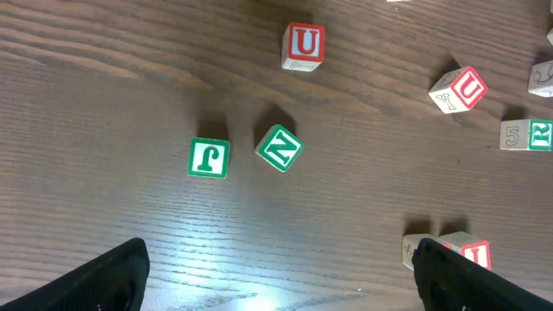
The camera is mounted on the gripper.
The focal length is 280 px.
1. Farther one, the point at 443,278 or the point at 359,246?
[1] the point at 443,278
[2] the point at 359,246
[2]
2. Farther one, the point at 508,168 or the point at 193,134?
[1] the point at 508,168
[2] the point at 193,134
[1]
3. How far into the scene is the point at 410,70, counting from the camera?
[1] 28 centimeters
[2] 13 centimeters
[1]
4. How far from the camera would you say the point at 312,194 is?
[1] 27 centimeters
[2] 18 centimeters
[3] 39 centimeters
[4] 12 centimeters
[1]
